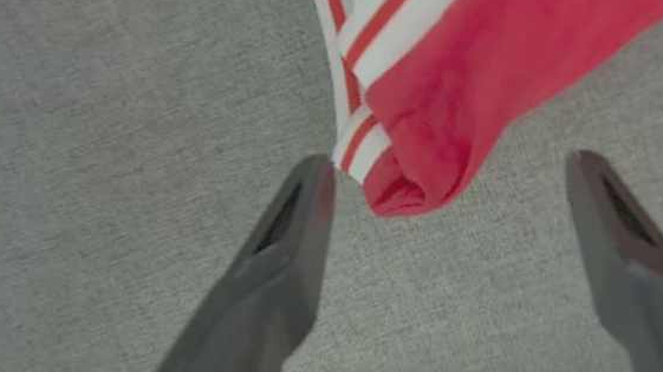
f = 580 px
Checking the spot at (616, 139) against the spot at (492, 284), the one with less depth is the spot at (616, 139).
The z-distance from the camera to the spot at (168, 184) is 204 mm.
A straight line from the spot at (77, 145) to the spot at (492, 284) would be 142 mm long.
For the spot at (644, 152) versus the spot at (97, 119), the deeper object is the spot at (97, 119).
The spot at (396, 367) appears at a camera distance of 215 mm.
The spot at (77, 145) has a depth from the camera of 208 mm.
